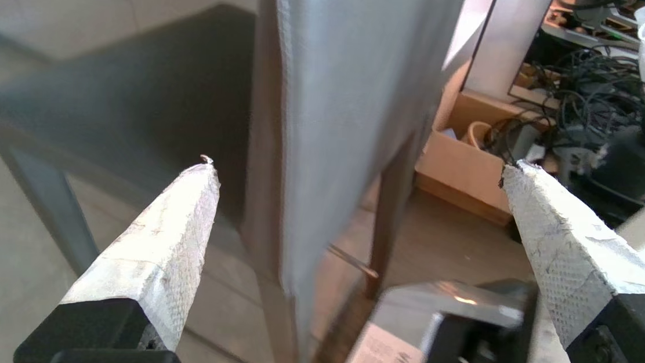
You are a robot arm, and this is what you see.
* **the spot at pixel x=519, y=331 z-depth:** 421 millimetres
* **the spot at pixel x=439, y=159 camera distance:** 1033 millimetres
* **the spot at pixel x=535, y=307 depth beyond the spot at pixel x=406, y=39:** 119 millimetres
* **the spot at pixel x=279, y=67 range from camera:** 180 millimetres
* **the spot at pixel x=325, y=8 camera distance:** 172 millimetres
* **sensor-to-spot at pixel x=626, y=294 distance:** 77 millimetres
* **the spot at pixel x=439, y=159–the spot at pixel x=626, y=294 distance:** 995 millimetres
